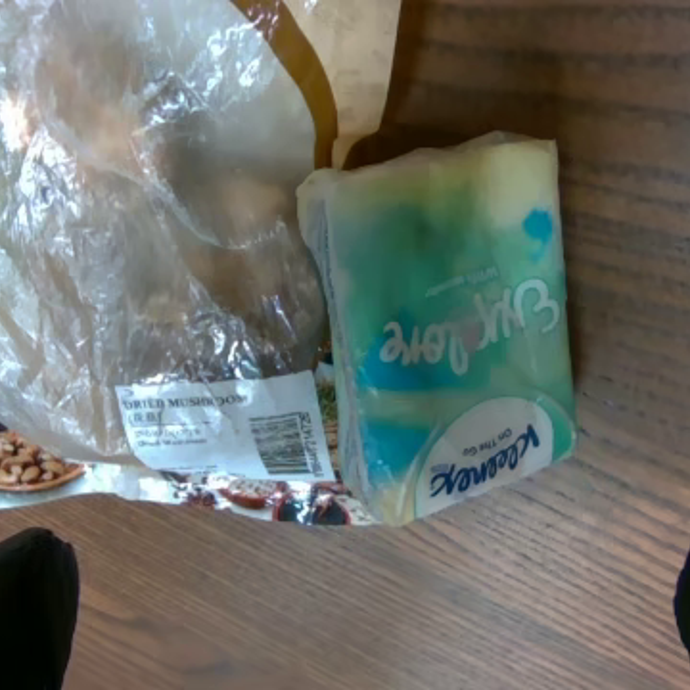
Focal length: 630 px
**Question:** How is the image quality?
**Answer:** The image is somewhat soft and grainy, with bright glare on the clear plastic.

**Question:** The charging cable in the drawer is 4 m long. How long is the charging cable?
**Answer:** The charging cable is 4 m long.

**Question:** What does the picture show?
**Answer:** A green and blue Kleenex pack lies next to a clear plastic bag labelled as dried mushroom on a wood-grain surface, with dark gripper tips at the lower edges.

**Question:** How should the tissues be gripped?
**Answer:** Gently, by the sides, without crushing them.

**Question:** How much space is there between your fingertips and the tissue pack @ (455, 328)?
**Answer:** 50 mm

